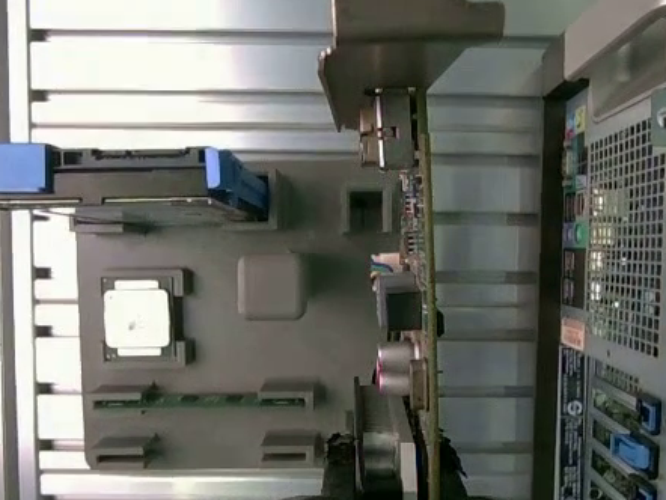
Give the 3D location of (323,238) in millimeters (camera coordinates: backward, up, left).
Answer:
(-400, 7, 6)

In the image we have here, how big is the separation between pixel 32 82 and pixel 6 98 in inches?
0.84

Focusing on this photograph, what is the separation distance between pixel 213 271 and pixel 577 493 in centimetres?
28.6

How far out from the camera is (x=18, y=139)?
1.358 feet

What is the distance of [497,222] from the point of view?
0.399 m

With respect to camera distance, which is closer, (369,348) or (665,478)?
(665,478)

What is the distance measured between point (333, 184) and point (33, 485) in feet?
0.972

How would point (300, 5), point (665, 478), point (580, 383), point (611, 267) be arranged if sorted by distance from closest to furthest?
point (665, 478) → point (611, 267) → point (580, 383) → point (300, 5)

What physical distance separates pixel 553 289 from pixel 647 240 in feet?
0.369

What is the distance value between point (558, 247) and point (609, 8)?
15.0 cm

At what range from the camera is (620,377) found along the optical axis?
29.8 centimetres

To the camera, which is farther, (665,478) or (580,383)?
(580,383)

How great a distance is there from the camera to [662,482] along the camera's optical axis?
0.247 metres

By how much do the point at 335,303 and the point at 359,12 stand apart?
0.309 m

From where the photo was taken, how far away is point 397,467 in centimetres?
12.2

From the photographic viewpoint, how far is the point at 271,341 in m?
0.401

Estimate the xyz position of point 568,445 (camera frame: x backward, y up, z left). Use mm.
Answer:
(-380, -130, -157)

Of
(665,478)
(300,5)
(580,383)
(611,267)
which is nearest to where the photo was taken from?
(665,478)

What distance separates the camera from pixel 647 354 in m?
0.266

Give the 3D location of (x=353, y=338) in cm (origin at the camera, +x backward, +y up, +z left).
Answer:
(-40.0, -6.0, -1.4)

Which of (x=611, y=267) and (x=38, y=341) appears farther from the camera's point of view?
(x=38, y=341)

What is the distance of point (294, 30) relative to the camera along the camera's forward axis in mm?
406

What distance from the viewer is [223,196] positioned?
0.877 feet
